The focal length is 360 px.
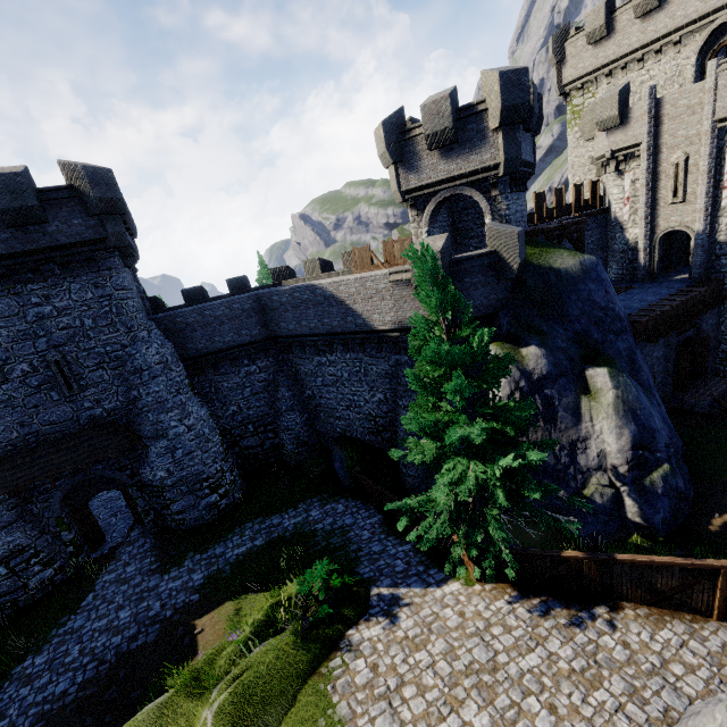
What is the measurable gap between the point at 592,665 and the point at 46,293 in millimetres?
22504

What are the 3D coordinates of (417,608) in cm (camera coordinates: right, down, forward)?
(157, 714, 1061)

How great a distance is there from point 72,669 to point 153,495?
284 inches

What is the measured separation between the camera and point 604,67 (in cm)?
2566

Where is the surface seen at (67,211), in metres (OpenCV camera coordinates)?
(-12.15, -6.23, 14.92)

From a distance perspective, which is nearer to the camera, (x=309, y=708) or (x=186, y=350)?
(x=309, y=708)

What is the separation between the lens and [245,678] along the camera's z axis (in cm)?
862

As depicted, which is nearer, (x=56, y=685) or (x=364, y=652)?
(x=364, y=652)

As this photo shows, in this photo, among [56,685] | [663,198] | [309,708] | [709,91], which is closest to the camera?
[309,708]

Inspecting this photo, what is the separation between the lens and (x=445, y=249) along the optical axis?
14.1 m

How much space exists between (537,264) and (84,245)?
19.7m

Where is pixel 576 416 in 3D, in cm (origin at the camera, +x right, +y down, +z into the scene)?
(842, 209, 1437)

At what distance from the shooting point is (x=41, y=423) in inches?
637

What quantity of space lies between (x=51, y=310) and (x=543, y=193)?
28.1 metres

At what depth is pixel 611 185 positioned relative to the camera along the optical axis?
979 inches

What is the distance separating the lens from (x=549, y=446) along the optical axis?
448 inches

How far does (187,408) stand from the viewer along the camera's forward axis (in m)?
18.5

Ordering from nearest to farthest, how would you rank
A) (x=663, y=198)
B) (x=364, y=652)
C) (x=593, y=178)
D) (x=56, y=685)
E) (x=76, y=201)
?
1. (x=364, y=652)
2. (x=56, y=685)
3. (x=76, y=201)
4. (x=663, y=198)
5. (x=593, y=178)

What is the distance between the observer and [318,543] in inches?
613

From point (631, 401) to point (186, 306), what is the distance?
2405cm

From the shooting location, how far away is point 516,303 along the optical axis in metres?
15.5

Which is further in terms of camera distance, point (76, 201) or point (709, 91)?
point (709, 91)

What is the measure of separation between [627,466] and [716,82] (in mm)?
20436
